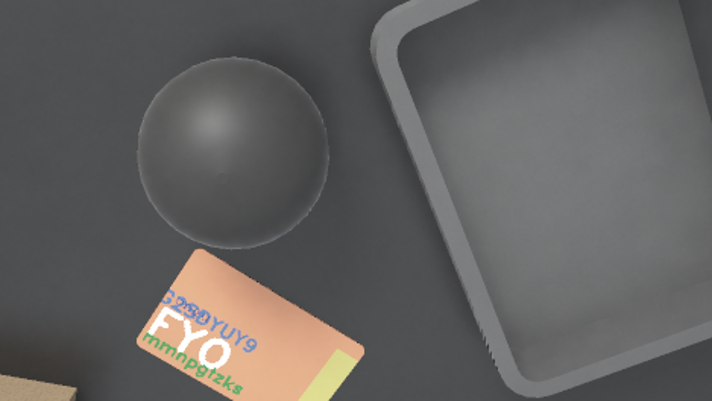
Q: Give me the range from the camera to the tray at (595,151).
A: Around 28.7 cm
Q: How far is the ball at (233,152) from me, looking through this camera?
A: Around 21.6 cm
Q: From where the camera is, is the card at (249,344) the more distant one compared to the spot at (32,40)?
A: Yep
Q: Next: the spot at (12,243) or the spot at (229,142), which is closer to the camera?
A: The spot at (229,142)
